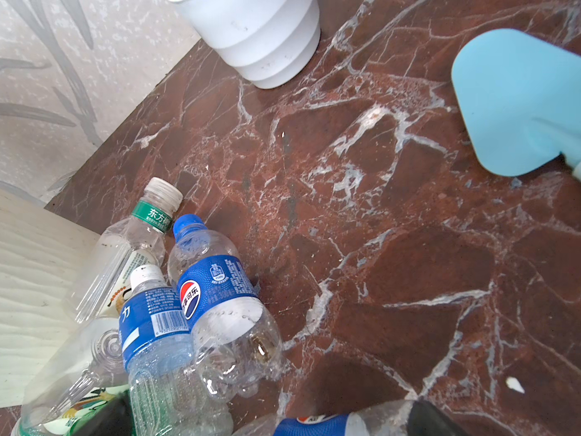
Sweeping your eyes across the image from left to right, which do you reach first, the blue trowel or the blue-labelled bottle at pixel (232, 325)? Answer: The blue-labelled bottle
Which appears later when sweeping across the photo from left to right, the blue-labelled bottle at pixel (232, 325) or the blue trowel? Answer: The blue trowel
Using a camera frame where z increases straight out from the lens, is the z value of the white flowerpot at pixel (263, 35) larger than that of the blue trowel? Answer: Yes
